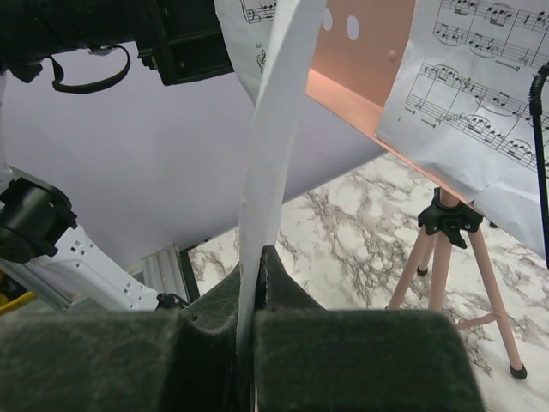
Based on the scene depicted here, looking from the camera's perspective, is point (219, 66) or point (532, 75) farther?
point (219, 66)

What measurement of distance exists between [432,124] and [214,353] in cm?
22.4

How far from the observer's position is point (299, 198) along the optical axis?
888 millimetres

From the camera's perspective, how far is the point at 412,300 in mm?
610

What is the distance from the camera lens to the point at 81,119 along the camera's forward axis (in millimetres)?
631

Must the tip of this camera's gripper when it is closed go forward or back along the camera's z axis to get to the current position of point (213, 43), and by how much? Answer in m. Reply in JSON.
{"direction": "forward", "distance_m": 0.061}

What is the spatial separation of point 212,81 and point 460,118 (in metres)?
0.57

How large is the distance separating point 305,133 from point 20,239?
2.051 feet

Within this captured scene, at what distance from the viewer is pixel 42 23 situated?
0.22 metres

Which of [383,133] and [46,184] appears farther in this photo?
[46,184]

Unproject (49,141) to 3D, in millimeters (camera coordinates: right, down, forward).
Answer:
(-432, -128, 631)

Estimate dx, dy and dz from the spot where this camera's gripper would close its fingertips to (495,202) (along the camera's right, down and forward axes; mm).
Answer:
(130, -23, 40)

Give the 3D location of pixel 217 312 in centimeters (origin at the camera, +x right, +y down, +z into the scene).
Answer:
(-1.3, 2.3, 7.5)

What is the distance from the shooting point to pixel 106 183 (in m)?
0.72

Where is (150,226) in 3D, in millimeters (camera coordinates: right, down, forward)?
(-310, 43, 821)

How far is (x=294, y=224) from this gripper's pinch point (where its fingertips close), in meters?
0.68

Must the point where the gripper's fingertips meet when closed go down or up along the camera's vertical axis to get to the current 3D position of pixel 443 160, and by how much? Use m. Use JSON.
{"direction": "up", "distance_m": 0.050}

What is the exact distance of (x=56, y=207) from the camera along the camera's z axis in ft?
1.42

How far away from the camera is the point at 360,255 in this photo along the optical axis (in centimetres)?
71.1

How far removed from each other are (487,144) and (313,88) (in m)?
0.20

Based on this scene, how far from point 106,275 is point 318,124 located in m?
0.58

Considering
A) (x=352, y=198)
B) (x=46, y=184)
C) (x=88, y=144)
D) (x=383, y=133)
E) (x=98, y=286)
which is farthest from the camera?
(x=352, y=198)

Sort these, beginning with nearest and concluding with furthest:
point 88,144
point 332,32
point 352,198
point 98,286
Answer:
point 332,32, point 98,286, point 88,144, point 352,198

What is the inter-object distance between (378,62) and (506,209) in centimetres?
15.9

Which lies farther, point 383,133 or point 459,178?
point 383,133

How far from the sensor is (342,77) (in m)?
0.34

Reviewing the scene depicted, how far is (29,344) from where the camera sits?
1.22 inches
